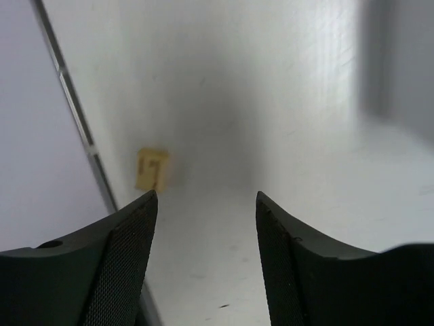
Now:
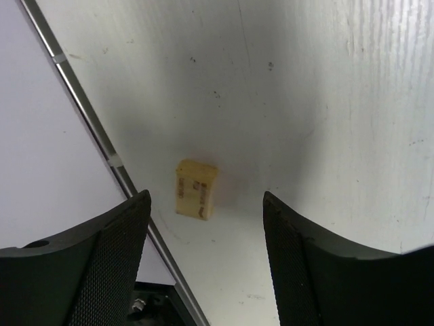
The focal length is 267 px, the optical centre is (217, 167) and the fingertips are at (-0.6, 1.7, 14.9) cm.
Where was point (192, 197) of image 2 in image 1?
[148, 173]
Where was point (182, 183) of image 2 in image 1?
[142, 162]
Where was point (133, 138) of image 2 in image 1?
[109, 132]
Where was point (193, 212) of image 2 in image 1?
[148, 187]
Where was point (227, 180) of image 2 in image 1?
[174, 163]
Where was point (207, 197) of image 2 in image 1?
[159, 173]
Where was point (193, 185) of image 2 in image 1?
[149, 164]
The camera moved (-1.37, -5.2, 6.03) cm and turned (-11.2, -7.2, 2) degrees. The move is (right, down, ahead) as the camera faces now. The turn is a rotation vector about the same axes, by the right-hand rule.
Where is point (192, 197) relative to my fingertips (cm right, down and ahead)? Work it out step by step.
Same point in image 1: (148, 173)
Lens distortion: small
Without the rotation = (148, 173) rotated by (11.2, 7.2, -2) degrees = (182, 123)
Shift in y = 123 - 197 = -74 px
Pixels from centre = 123 - 167 = -44 px
Depth = (focal length × move down - pixels from centre × move ahead) / shift = (267 × (-5.2) - (-44) × 6.03) / (-74) = (-1388.4 - (-265.32)) / (-74) = -1123.08 / (-74) = 15.2 cm
Right of the camera = (x - centre x) × depth / focal length = (192 - 217) × 15.2 / 267 = -1.4 cm
Down from the camera = (y - centre y) × depth / focal length = (197 - 167) × 15.2 / 267 = 1.7 cm
Offset = (right, down, depth) - fingertips = (-1.4, 1.7, 15.2) - (-0.6, 1.7, 14.9) = (-0.8, 0.0, 0.3) cm
Between the fingers? yes
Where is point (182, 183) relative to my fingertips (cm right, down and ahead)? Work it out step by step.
Same point in image 1: (142, 162)
Lens distortion: small
Without the rotation = (142, 162) rotated by (11.2, 7.2, -2) degrees = (175, 112)
Shift in y = 112 - 183 = -71 px
Pixels from centre = 112 - 167 = -55 px
Depth = (focal length × move down - pixels from centre × move ahead) / shift = (267 × (-5.2) - (-55) × 6.03) / (-71) = (-1388.4 - (-331.65)) / (-71) = -1056.75 / (-71) = 14.9 cm
Right of the camera = (x - centre x) × depth / focal length = (182 - 217) × 14.9 / 267 = -2.0 cm
Down from the camera = (y - centre y) × depth / focal length = (183 - 167) × 14.9 / 267 = 0.9 cm
Offset = (right, down, depth) - fingertips = (-2.0, 0.9, 14.9) - (-0.6, 1.7, 14.9) = (-1.4, -0.8, 0.0) cm
Between the fingers? maybe
